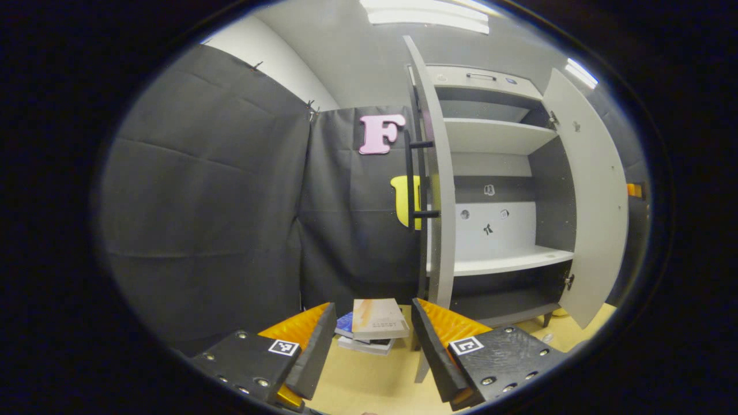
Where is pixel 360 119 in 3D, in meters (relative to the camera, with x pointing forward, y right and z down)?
(1.059, -0.059, -0.670)

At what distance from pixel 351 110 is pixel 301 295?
55.61 inches

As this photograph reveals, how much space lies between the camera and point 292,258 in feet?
3.068

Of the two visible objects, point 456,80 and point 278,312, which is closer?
point 456,80

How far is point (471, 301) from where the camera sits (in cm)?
50.7

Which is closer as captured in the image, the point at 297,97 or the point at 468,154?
the point at 468,154

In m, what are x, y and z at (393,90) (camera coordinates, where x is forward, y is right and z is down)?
(2.314, 0.382, -2.135)

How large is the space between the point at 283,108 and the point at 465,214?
117.6 cm

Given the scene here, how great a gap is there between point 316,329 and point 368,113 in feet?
4.142

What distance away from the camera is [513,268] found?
34.8cm

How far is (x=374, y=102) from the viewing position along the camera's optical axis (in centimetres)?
268.2

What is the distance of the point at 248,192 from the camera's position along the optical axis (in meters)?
0.713

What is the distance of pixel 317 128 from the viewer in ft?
3.670

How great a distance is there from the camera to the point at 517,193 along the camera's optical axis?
564mm

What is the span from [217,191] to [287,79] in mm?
1819

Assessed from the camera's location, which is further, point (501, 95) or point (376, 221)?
point (376, 221)

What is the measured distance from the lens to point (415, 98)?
47.5cm
